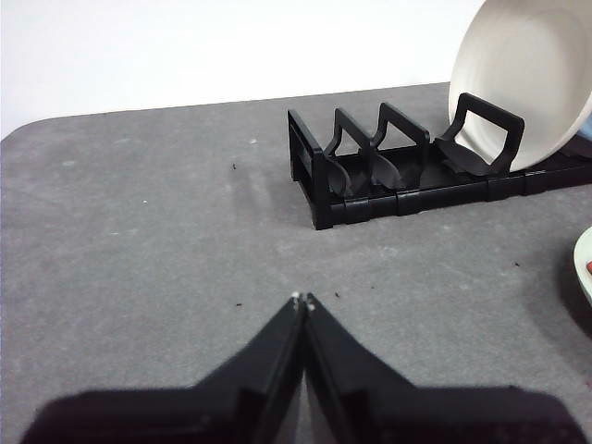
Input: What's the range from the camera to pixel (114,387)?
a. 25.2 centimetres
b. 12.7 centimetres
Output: a.
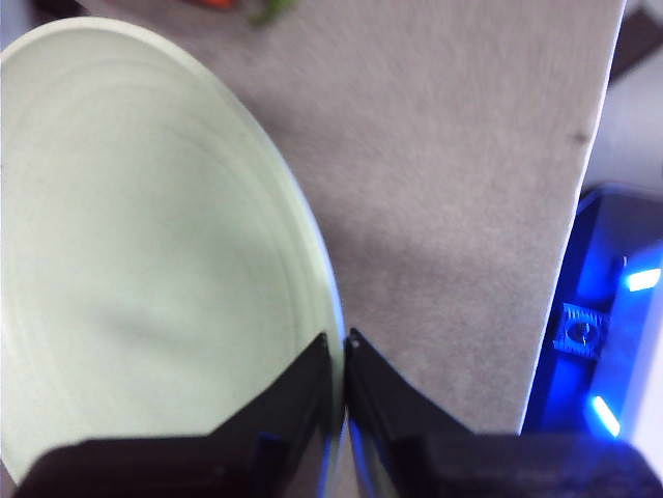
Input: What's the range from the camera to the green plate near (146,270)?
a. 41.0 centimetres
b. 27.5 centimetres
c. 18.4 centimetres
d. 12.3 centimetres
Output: c.
